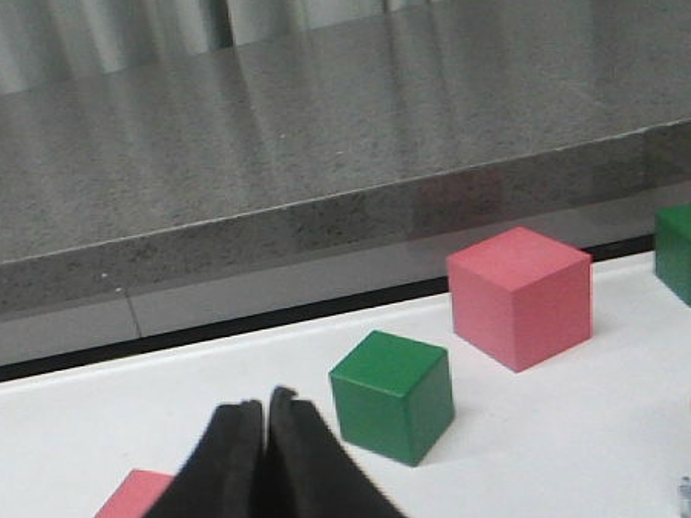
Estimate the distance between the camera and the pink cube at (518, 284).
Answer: The camera is 17 inches from the pink cube at (518, 284).
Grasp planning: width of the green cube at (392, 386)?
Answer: Just about 3 inches.
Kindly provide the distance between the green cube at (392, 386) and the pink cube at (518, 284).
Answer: Estimated: 4 inches.
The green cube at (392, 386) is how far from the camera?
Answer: Around 16 inches.
